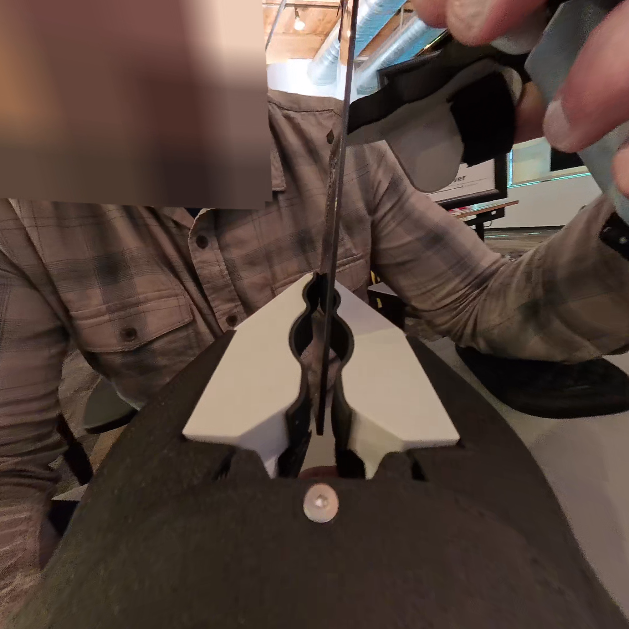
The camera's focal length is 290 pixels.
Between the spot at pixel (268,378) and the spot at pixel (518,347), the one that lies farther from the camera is the spot at pixel (518,347).
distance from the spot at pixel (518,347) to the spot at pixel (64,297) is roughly 40 cm
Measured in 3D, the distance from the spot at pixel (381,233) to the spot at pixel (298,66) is 530 cm.
